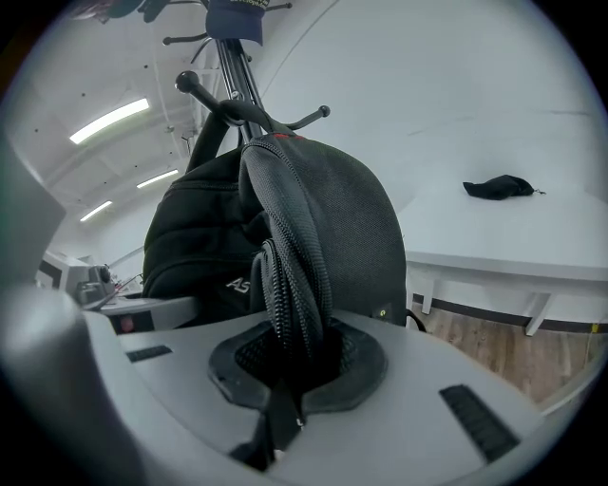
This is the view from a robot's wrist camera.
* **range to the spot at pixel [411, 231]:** 11.5 in
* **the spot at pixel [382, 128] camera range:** 22.8 in
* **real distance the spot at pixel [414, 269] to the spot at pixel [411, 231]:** 3.8 in
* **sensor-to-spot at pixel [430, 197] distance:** 19.6 in
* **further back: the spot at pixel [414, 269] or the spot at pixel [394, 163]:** the spot at pixel [394, 163]
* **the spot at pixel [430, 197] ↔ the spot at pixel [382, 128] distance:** 16.9 in
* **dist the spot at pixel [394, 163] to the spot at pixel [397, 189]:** 5.4 in
